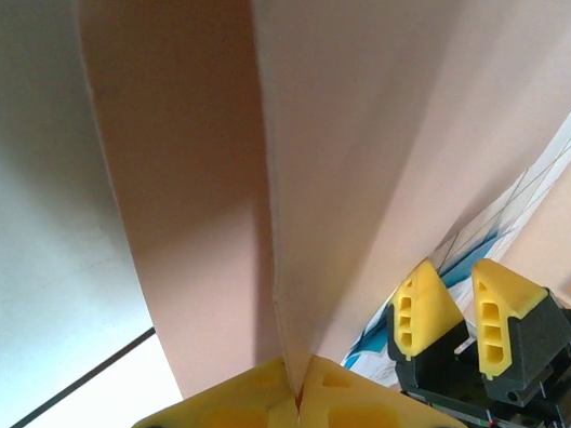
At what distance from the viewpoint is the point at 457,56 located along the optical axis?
12.5cm

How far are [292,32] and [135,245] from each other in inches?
2.03

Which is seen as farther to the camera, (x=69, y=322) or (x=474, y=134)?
(x=474, y=134)

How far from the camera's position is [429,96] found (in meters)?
0.128

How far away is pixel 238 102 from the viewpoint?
0.256 ft

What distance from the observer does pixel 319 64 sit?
0.084m

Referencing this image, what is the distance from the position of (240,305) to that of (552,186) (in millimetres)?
571

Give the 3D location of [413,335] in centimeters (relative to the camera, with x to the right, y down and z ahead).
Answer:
(8.6, 8.2, 28.4)

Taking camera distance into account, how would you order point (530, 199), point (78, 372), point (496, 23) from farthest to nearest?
point (530, 199) > point (496, 23) > point (78, 372)

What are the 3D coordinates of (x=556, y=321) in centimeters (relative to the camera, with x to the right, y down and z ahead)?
(15.5, 6.2, 24.0)

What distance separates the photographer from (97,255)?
0.277ft

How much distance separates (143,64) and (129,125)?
0.011m

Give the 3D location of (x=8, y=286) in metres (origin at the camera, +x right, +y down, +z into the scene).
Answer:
(-0.049, 0.013, 0.074)

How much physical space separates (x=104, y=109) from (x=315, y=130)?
46 mm

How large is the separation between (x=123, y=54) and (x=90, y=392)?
0.091m

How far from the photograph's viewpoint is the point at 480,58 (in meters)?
0.139

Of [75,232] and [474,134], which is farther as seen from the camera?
[474,134]

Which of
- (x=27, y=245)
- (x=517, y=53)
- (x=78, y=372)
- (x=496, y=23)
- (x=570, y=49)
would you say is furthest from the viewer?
(x=570, y=49)

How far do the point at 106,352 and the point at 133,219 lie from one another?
0.144ft

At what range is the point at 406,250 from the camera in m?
0.232

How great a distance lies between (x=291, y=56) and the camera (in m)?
0.078

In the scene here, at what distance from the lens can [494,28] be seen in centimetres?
13.2

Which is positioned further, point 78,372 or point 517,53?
point 517,53
